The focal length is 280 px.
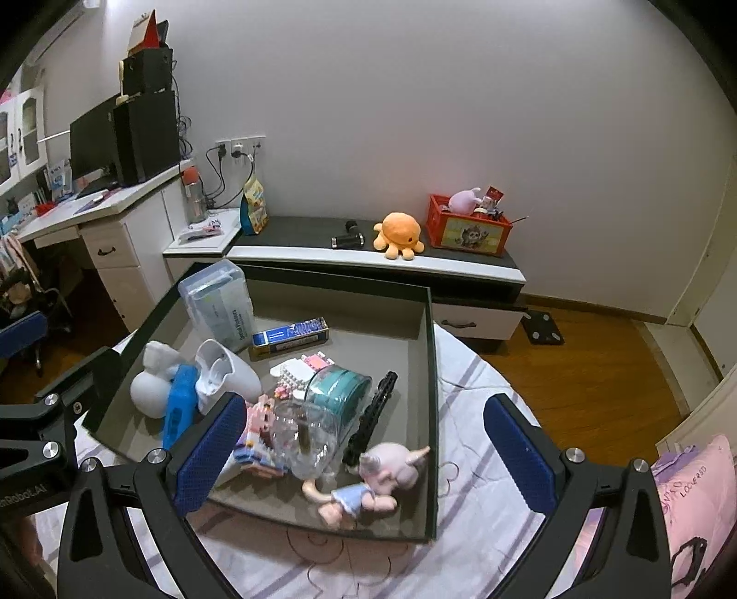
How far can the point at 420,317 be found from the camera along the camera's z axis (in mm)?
299

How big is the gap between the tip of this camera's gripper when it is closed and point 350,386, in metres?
0.077

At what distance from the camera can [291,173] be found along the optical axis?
1.108 m

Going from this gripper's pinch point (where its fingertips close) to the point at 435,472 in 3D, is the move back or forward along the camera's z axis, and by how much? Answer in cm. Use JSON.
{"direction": "forward", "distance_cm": 2.3}

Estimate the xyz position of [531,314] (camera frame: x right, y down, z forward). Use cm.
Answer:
(98.5, -0.2, 144.8)

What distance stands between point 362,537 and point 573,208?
1.642 metres

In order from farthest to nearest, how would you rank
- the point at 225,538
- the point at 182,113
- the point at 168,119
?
the point at 182,113 → the point at 168,119 → the point at 225,538

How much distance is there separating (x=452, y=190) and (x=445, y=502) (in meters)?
1.240

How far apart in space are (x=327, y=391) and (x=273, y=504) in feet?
0.332

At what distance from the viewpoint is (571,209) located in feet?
3.678

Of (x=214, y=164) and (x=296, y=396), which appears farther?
(x=214, y=164)

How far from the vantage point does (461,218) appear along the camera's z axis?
1.014 m

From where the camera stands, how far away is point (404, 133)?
0.985m

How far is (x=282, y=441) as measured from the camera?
0.570 feet

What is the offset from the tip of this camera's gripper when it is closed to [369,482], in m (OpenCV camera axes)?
(0.003, 0.072, 0.032)

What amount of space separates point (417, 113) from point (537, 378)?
50.43 inches

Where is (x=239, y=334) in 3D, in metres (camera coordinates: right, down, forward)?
(-0.121, 0.019, 0.260)

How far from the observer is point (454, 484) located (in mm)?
193

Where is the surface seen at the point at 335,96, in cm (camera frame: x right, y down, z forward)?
(-11.1, -87.0, 88.0)

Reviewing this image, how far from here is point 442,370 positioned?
27.9cm

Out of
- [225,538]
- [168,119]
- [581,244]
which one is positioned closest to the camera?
[225,538]

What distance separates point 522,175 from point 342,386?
1339mm

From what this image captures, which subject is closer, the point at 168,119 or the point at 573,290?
the point at 168,119

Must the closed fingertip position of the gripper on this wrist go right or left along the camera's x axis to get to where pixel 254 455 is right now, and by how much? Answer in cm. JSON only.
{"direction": "left", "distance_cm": 7.2}

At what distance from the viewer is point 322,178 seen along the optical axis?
3.708ft

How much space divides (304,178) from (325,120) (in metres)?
0.283

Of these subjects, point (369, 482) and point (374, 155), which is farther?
point (374, 155)
